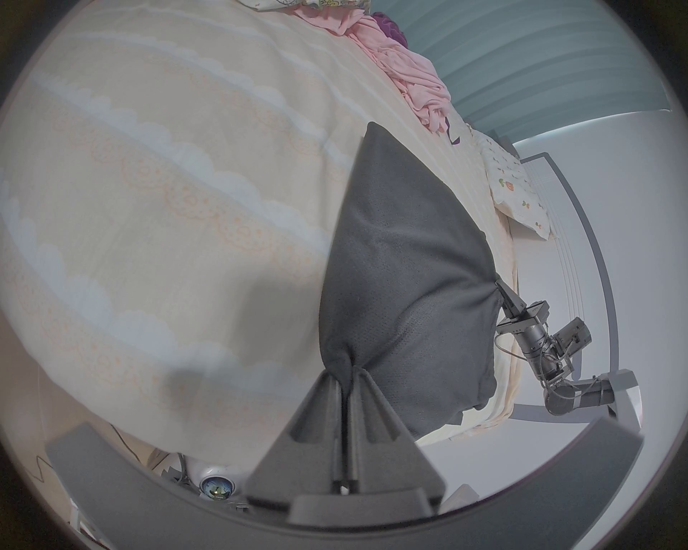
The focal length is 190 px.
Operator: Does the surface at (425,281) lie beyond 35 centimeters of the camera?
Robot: Nope.
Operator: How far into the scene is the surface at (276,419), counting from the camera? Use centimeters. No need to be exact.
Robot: That's 7 centimeters.
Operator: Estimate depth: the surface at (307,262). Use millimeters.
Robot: Looks like 99 millimeters.
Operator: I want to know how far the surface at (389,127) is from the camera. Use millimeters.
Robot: It's about 180 millimeters away.
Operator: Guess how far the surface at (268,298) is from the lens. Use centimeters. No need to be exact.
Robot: Estimated at 8 centimeters.
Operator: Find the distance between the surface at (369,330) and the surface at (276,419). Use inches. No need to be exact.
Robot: It comes to 3 inches.
